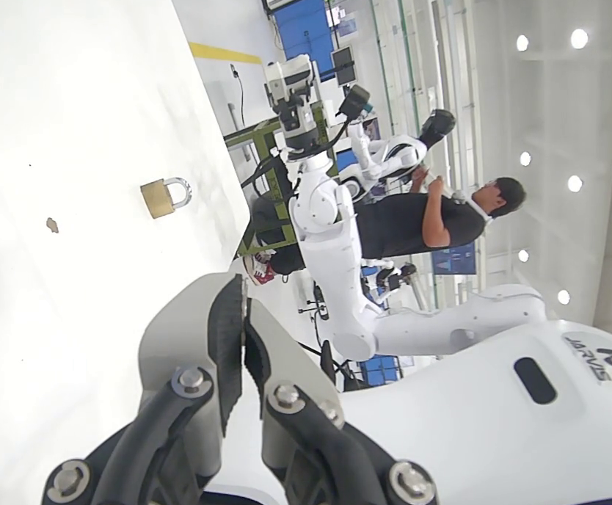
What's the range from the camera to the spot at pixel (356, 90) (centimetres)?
55.5 centimetres
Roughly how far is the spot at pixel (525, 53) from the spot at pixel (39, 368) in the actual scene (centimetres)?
610.0 centimetres
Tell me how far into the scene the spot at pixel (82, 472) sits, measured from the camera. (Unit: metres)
0.062 metres
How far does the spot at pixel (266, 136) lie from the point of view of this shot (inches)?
75.7 inches
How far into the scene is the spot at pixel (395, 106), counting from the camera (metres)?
5.882 metres
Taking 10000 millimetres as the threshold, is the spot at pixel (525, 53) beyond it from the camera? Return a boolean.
False
